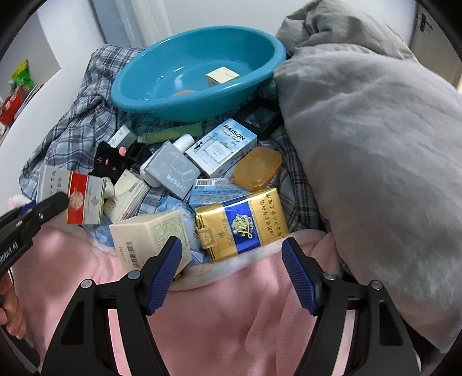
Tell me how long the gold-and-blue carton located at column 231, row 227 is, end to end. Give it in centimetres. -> 8.7 centimetres
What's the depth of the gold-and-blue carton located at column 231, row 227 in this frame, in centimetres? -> 16.6 centimetres
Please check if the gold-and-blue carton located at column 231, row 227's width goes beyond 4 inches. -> No
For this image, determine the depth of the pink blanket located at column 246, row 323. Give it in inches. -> 5.4 inches
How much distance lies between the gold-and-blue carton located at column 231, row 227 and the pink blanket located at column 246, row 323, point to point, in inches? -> 3.9 inches
